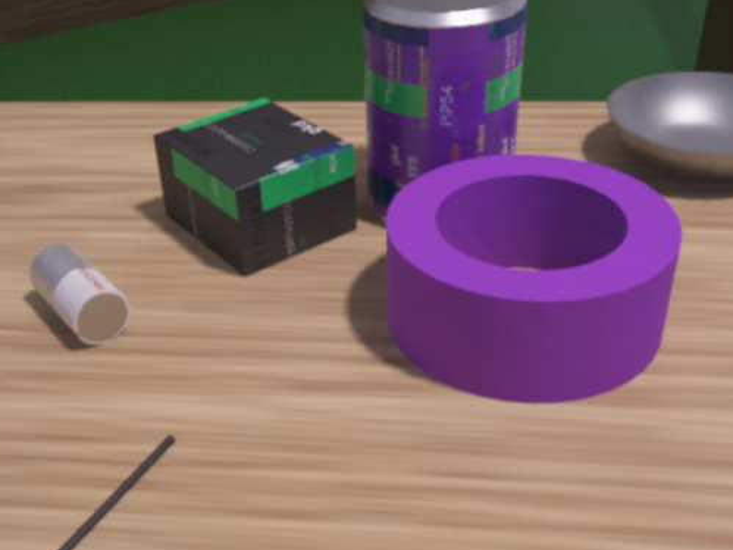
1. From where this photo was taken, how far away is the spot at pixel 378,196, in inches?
~18.8 inches
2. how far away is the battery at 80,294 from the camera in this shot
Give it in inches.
~15.5 inches
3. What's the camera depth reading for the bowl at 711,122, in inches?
~21.8 inches
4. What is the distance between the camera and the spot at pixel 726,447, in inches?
~13.6 inches
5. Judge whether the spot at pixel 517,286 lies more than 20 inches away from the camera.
no
